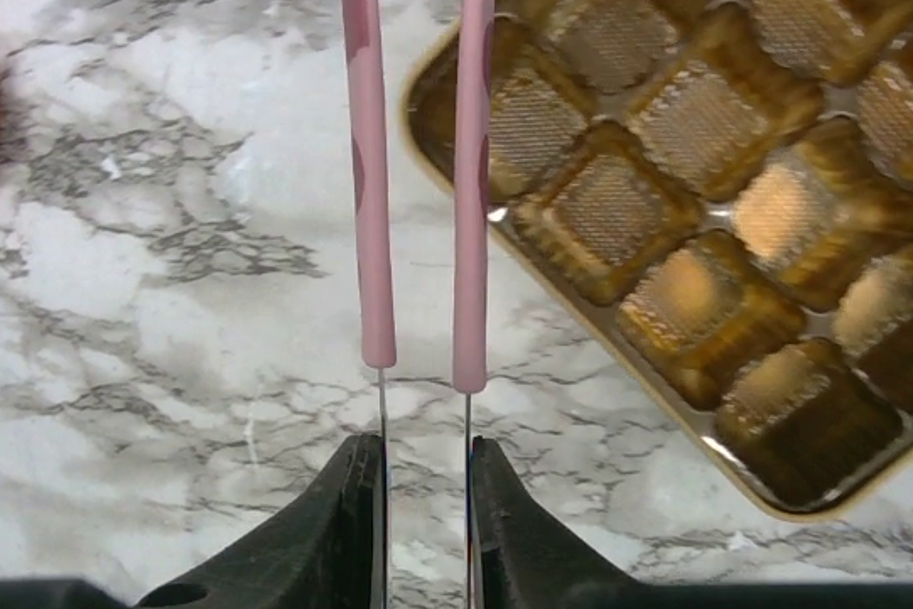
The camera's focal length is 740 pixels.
With pixel x increasing to the right, is the image centre's x minus the gold gridded box seen at [815, 211]'s x-coordinate negative or positive?
Negative.
If the gold gridded box seen at [815, 211] were dragged vertically to the bottom of the photo, would the bottom-right quarter contain it?
Yes.
